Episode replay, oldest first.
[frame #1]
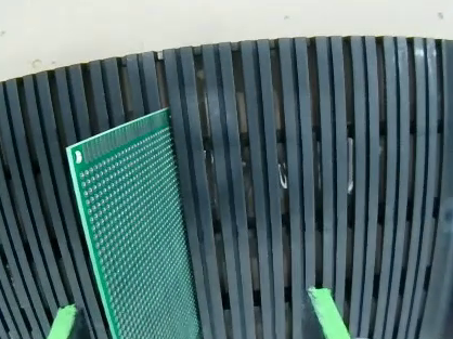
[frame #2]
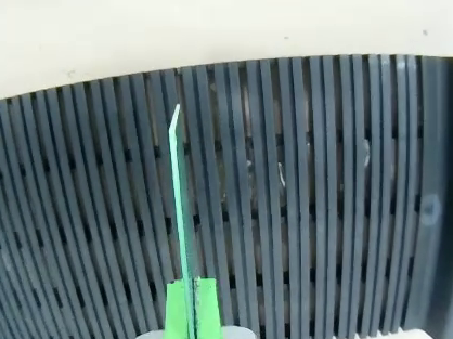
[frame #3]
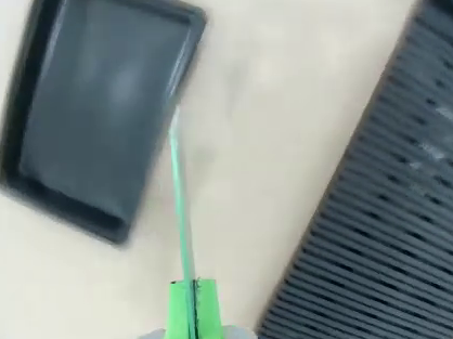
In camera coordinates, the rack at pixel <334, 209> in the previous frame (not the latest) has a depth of 8 inches.
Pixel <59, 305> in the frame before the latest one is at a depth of 9 inches.
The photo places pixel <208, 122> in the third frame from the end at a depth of 7 inches.
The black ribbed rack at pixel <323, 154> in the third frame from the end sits 7 inches from the camera.
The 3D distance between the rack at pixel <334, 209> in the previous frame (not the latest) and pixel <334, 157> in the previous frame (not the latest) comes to 1 inch.
